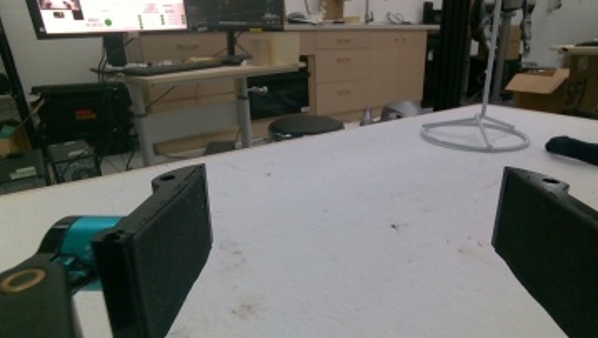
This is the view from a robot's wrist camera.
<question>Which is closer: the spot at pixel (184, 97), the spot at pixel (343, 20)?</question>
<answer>The closer one is the spot at pixel (184, 97).</answer>
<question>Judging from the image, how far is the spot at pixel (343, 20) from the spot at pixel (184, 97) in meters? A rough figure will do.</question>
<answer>approx 1.5 m</answer>
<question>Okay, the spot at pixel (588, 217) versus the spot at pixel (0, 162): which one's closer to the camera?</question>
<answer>The spot at pixel (588, 217).</answer>
